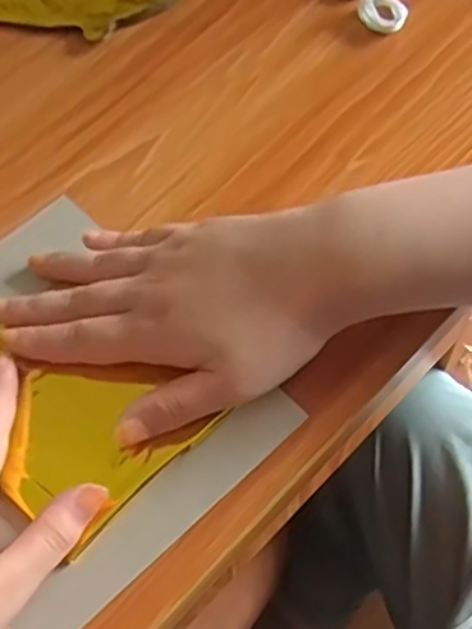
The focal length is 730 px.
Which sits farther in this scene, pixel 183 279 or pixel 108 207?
pixel 108 207

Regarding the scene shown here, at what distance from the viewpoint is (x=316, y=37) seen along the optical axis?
475 mm

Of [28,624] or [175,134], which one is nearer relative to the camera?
[28,624]

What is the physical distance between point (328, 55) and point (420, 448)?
28.8 cm

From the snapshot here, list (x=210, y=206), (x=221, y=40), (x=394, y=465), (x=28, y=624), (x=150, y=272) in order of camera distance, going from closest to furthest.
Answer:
(x=28, y=624)
(x=150, y=272)
(x=210, y=206)
(x=221, y=40)
(x=394, y=465)

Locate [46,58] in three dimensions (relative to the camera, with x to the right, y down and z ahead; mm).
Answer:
(-113, -152, 482)

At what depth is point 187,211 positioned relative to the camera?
1.395ft

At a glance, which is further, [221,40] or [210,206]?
[221,40]

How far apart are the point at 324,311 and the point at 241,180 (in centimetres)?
13.4

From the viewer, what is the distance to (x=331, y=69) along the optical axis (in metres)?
0.46

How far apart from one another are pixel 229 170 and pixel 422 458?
0.27 m

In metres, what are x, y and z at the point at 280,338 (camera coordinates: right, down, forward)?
(0.020, 0.011, 0.322)

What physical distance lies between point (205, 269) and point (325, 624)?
2.419 feet

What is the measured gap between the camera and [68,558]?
1.055ft

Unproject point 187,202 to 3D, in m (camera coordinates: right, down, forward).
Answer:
(-0.026, -0.061, 0.427)

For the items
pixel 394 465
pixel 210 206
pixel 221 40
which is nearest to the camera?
pixel 210 206

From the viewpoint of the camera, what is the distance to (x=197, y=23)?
0.48 meters

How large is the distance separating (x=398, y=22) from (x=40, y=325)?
0.944ft

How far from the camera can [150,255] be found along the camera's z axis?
36.4 centimetres

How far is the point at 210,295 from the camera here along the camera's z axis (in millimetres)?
334

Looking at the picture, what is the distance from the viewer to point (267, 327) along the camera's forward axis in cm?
32.2

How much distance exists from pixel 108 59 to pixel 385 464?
35.0 cm

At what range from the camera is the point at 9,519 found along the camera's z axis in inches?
13.12
